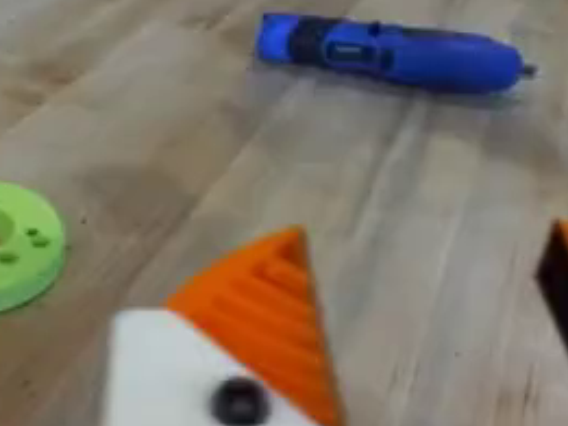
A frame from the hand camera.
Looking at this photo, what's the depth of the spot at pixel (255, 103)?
Approximately 57.2 cm

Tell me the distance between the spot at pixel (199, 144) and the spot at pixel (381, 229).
Approximately 13.3 cm

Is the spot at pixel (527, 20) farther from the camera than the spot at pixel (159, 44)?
Yes

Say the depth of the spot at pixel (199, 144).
Approximately 51.8 cm

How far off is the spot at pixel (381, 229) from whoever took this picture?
Approximately 47.5 cm

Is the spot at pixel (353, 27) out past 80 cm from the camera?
No

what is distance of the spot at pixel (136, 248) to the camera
Approximately 42.5 cm

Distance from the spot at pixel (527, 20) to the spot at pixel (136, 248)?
Approximately 51.8 cm

